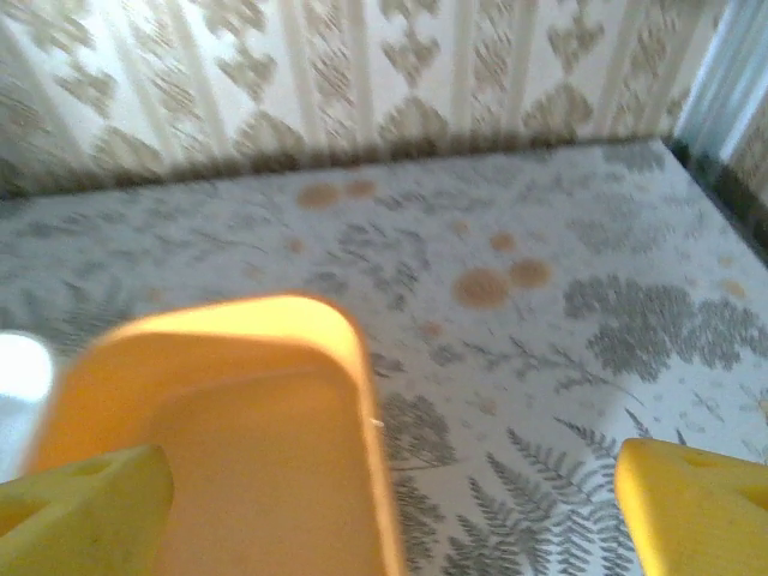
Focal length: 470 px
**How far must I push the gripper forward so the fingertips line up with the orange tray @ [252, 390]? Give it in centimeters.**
Approximately 17.2 centimeters.

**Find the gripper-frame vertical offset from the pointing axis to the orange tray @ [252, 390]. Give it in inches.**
Down by 4.4 inches.

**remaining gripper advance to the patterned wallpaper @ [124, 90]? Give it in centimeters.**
Approximately 37.5 centimeters.

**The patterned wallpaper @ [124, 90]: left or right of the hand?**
Left.

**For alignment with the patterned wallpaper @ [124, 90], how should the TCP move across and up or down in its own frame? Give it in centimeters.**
Left by 23.0 centimeters, then up by 5.6 centimeters.

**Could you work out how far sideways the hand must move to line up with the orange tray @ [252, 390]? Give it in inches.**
Left by 3.3 inches.

